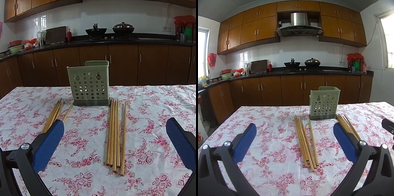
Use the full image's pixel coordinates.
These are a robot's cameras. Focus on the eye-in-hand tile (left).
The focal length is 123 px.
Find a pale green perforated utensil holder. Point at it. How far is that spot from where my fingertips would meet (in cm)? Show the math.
Where the fingertips would meet: pixel (116, 118), depth ≈ 12.9 cm
Pale green perforated utensil holder: pixel (88, 84), depth ≈ 38.7 cm
Forward = object depth − fingertip depth = 38.7 − 12.9 = 25.8 cm
Right of the fingertips ≈ -8.7 cm
Down from the fingertips ≈ -3.5 cm
Distance = √(forward² + right² + down²) = √(25.8² + (-8.7)² + (-3.5)²) = 27.5 cm
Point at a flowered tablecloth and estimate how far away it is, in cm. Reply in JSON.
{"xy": [185, 106], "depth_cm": 39.1}
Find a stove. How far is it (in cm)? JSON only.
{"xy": [108, 38], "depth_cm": 165.8}
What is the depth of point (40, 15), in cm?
176.0
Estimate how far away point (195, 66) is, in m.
1.523
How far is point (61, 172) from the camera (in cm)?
18.3
